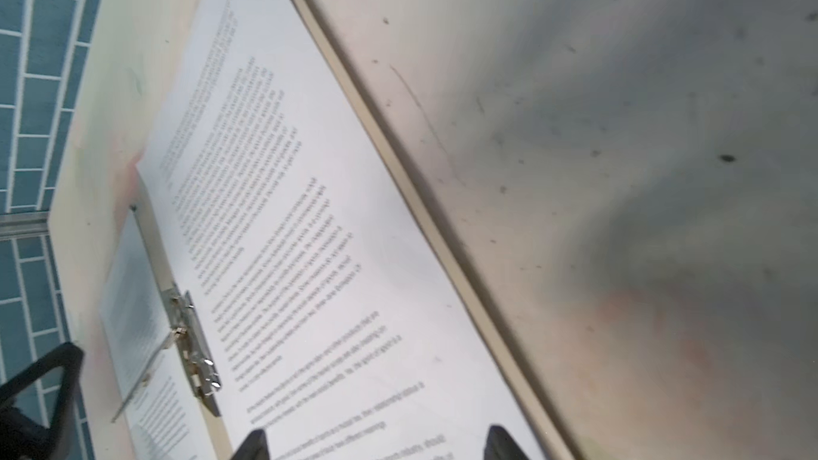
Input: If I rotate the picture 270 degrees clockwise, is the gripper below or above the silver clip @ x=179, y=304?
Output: above
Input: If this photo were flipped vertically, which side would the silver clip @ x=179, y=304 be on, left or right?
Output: left
